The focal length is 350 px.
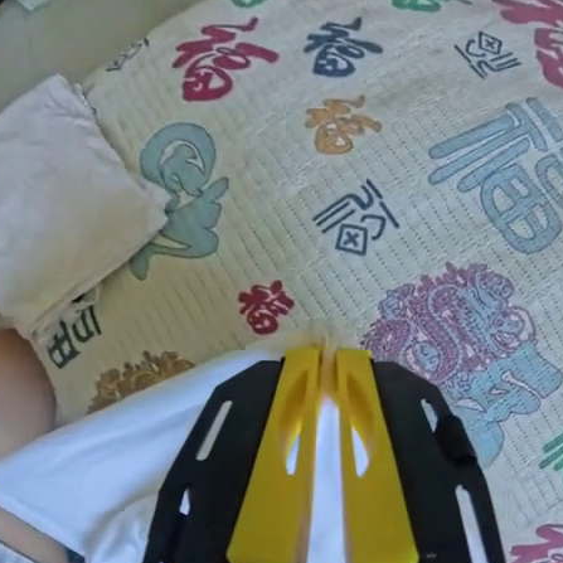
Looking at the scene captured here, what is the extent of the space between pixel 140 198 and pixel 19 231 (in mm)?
112

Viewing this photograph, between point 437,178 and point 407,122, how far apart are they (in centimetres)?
5.0

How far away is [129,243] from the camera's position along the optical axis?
10.70 inches

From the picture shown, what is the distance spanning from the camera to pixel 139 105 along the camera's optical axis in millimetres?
303

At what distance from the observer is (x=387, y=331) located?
23.4 cm

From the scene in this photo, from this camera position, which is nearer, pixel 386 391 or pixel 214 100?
pixel 386 391

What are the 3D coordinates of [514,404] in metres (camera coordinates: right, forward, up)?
(0.168, 0.207, -0.082)

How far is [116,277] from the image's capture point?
283 millimetres

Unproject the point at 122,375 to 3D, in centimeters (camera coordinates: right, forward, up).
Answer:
(-13.2, 26.9, -7.1)

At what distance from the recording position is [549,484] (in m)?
0.189

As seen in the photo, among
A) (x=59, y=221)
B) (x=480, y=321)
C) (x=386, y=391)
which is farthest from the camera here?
(x=59, y=221)

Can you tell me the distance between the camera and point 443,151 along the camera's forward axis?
242 mm

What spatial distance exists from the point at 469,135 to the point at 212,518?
11.35 inches

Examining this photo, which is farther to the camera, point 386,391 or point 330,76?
point 330,76

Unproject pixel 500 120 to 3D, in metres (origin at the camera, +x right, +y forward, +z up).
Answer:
(0.166, 0.237, 0.137)

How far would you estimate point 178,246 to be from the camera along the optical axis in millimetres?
275

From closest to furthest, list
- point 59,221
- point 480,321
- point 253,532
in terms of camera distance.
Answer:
point 253,532, point 480,321, point 59,221

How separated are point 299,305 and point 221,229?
0.083 m

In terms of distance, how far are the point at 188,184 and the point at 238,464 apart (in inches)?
9.79

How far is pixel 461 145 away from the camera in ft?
0.788

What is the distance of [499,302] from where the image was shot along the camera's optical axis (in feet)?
0.721

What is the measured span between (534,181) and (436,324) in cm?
14.0

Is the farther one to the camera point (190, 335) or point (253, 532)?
point (190, 335)
